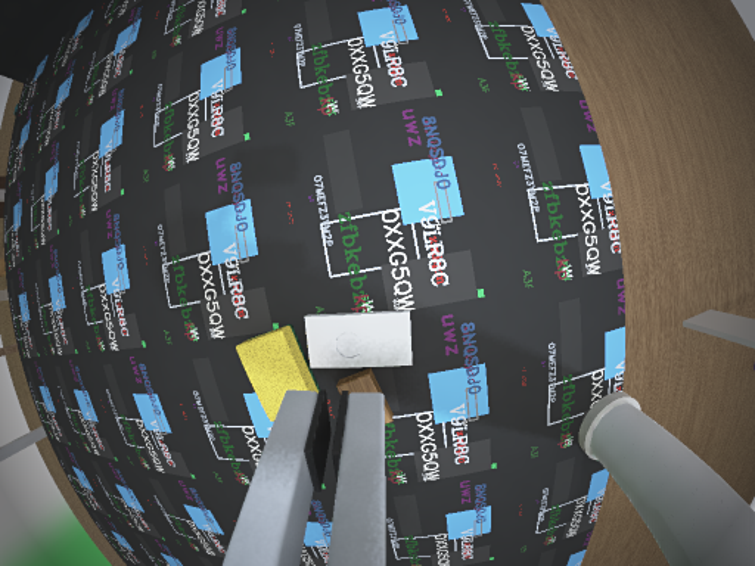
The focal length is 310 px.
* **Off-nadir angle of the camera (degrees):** 7
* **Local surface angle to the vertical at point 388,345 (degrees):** 90
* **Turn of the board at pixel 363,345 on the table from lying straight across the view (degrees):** 4
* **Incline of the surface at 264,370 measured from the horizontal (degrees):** 0
